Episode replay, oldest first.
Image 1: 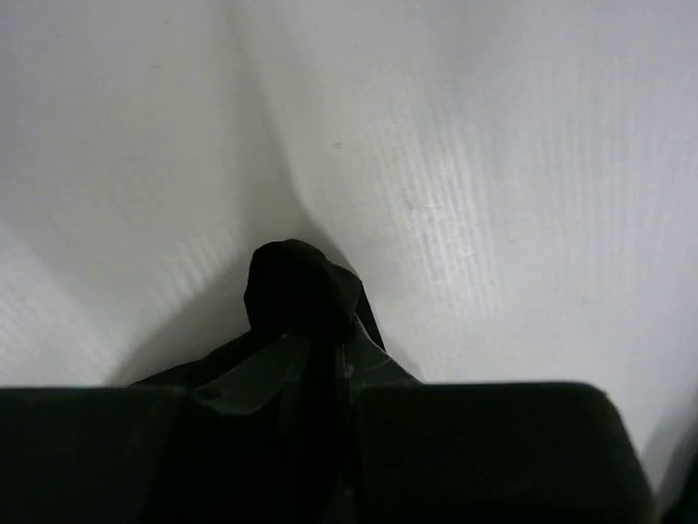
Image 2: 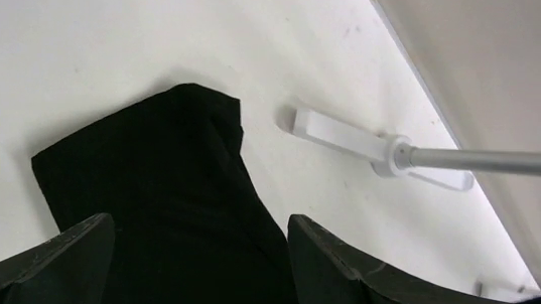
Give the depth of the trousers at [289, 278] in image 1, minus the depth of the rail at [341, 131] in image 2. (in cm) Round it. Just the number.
-34

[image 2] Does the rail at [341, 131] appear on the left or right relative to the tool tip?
right

